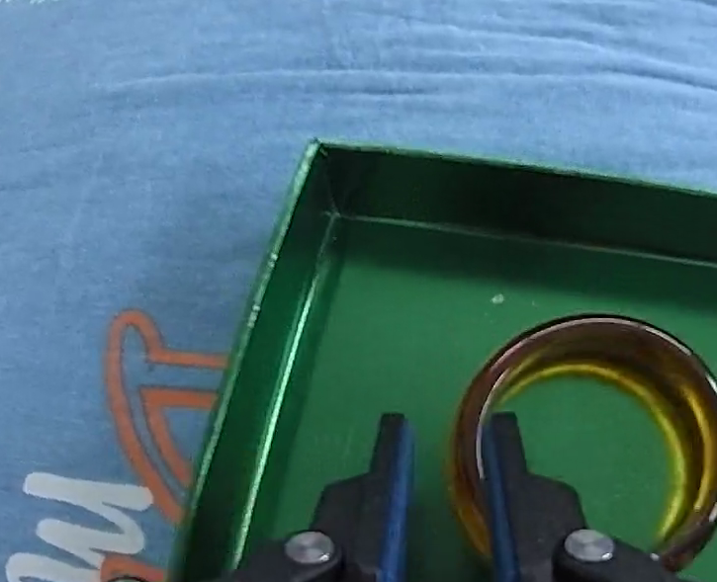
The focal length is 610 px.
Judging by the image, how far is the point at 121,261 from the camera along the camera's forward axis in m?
0.204

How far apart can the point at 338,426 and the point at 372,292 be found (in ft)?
0.140

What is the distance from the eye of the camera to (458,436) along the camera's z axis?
5.77 inches

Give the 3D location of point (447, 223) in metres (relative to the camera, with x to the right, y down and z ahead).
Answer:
(0.028, -0.021, 0.188)

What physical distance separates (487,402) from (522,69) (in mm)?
154

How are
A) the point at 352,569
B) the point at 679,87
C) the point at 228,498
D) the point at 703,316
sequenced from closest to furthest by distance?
the point at 352,569, the point at 228,498, the point at 703,316, the point at 679,87

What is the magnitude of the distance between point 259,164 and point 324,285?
6.2cm

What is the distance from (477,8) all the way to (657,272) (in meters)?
0.161

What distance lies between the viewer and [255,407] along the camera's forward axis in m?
0.153

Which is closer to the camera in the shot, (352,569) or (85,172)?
(352,569)

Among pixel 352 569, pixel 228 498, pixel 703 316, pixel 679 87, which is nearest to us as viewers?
pixel 352 569

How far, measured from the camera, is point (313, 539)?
86 mm

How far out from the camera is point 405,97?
231 mm

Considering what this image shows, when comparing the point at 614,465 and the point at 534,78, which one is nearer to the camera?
the point at 614,465

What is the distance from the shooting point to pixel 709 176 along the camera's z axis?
0.198 metres

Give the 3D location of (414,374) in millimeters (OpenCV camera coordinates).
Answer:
(16, 24, 169)

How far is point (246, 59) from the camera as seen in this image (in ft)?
0.835

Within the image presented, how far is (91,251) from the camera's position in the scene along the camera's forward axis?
0.208m

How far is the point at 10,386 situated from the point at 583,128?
0.754 feet

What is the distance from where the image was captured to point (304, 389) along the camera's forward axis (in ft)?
0.558

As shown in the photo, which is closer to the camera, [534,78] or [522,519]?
[522,519]

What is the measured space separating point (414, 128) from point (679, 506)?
15.8 centimetres

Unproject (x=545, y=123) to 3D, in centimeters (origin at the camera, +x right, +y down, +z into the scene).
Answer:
(7.0, -6.4, 21.8)
